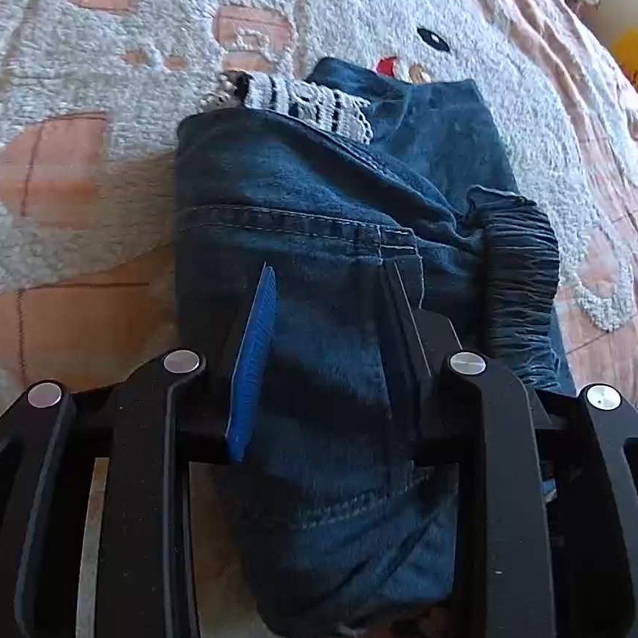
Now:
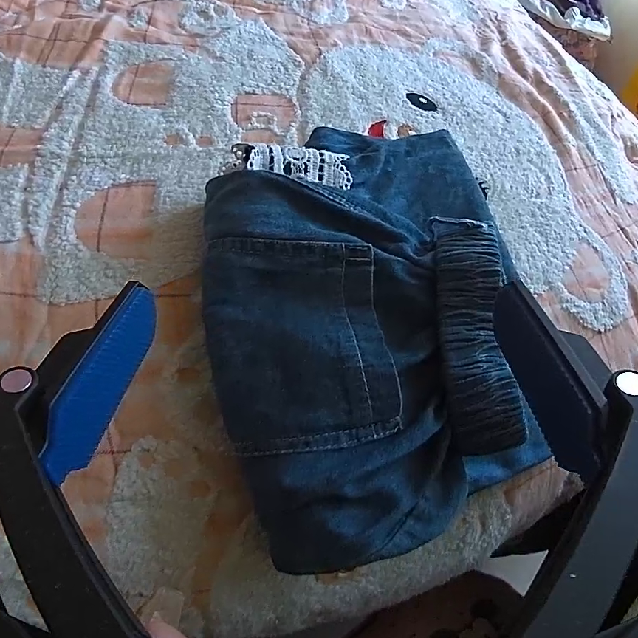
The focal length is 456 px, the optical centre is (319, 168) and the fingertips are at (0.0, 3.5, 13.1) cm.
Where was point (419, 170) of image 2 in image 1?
[444, 126]
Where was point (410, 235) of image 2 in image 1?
[448, 210]
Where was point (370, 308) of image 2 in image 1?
[406, 312]
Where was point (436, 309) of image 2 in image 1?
[484, 303]
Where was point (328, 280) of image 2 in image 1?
[361, 272]
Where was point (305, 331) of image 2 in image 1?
[330, 342]
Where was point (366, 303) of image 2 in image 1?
[410, 305]
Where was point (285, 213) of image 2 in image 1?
[297, 172]
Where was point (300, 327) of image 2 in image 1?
[321, 336]
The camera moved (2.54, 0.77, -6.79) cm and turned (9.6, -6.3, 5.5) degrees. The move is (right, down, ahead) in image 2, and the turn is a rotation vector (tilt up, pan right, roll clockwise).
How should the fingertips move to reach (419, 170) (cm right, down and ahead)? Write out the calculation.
Match in image 1: (444, 126)
Lens distortion: small
Without the rotation = (444, 126) rotated by (-9.6, 6.3, -5.5) degrees = (498, 188)
Parallax in x = 498 - 419 = 79 px
Pixels from centre = 498 - 319 = 179 px
Depth = (focal length * move right - pixels from centre * move ahead) / parallax = (456 * 2.54 - 179 * (-6.79)) / 79 = (1158.24 - (-1215.41)) / 79 = 2373.65 / 79 = 30.0 cm
Right of the camera = (x - centre x) * depth / focal length = (419 - 319) * 30.0 / 456 = 6.6 cm
Down from the camera = (y - centre y) * depth / focal length = (170 - 168) * 30.0 / 456 = 0.1 cm
Offset = (right, down, depth) - fingertips = (6.6, 0.1, 30.0) - (0.0, 3.5, 13.1) = (6.6, -3.4, 16.9) cm
Between the fingers? no
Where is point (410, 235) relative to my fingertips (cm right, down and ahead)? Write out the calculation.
Match in image 1: (448, 210)
Lens distortion: small
Without the rotation = (448, 210) rotated by (-9.6, 6.3, -5.5) degrees = (516, 276)
Parallax in x = 516 - 410 = 106 px
Pixels from centre = 516 - 319 = 197 px
Depth = (focal length * move right - pixels from centre * move ahead) / parallax = (456 * 2.54 - 197 * (-6.79)) / 106 = (1158.24 - (-1337.63)) / 106 = 2495.87 / 106 = 23.5 cm
Right of the camera: about 4.8 cm
Down from the camera: about 3.6 cm
Offset = (right, down, depth) - fingertips = (4.8, 3.6, 23.5) - (0.0, 3.5, 13.1) = (4.8, 0.1, 10.4) cm
Between the fingers? no
